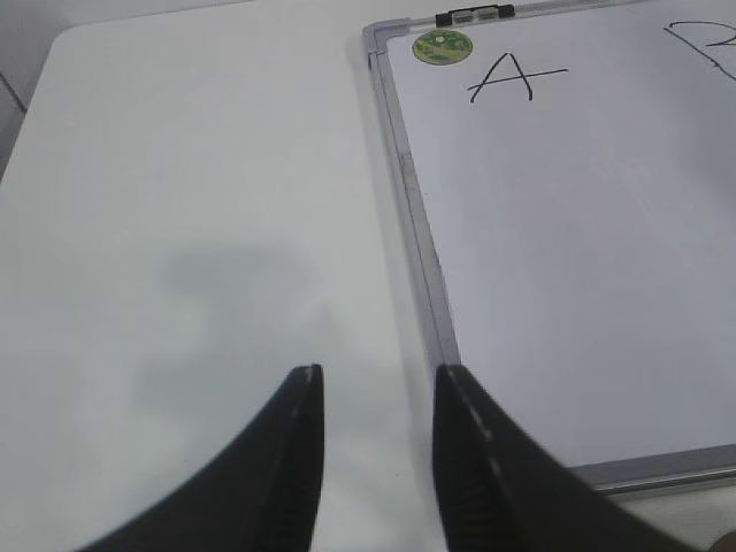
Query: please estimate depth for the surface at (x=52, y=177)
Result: That's 48.3 cm.
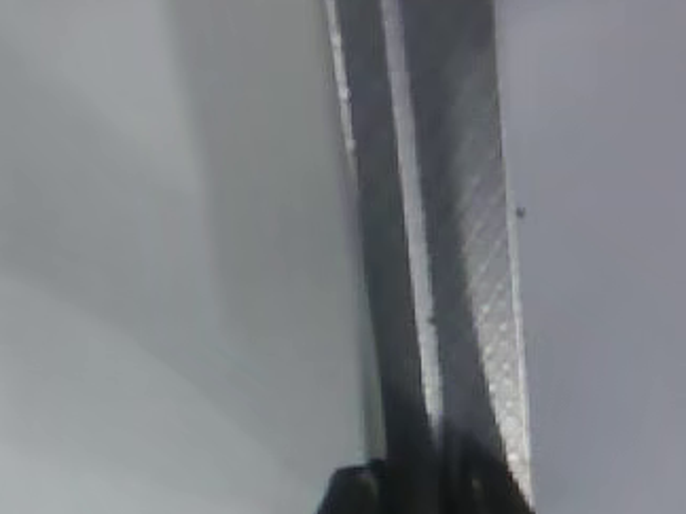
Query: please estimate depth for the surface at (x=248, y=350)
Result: That's 13.3 cm.
